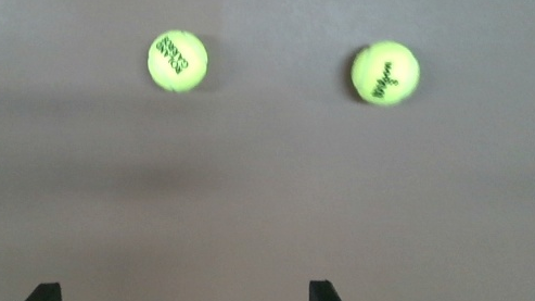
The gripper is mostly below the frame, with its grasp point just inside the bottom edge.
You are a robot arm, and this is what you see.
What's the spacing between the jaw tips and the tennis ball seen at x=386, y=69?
357 millimetres.

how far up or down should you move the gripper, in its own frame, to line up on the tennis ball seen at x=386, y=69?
98 millimetres up.

